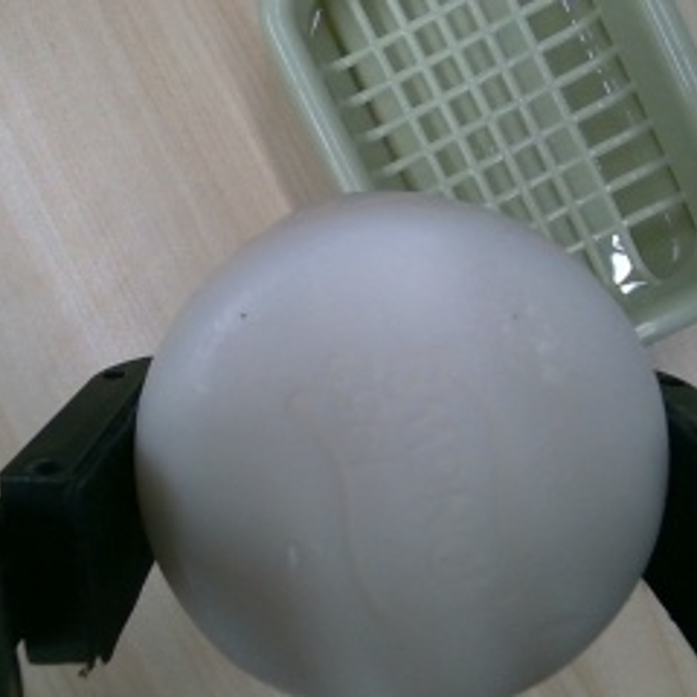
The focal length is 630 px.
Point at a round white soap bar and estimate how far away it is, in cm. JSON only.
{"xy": [402, 428], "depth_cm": 6.6}
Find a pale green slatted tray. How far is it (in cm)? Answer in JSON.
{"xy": [530, 108], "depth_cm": 16.2}
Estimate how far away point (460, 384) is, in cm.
6.6
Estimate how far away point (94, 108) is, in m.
0.18
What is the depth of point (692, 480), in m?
0.07
